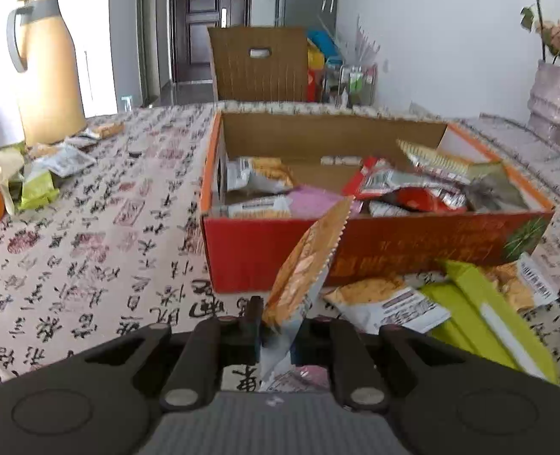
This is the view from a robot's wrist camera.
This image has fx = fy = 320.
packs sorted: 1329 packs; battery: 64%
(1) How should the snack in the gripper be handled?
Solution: Gently, to avoid crushing it
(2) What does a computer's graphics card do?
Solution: Renders images for the display
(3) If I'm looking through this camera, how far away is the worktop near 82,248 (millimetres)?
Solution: 258 mm
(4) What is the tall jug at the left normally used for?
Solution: Holding and pouring drinks
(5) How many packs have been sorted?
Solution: 1329 packs
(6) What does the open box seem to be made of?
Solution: Cardboard
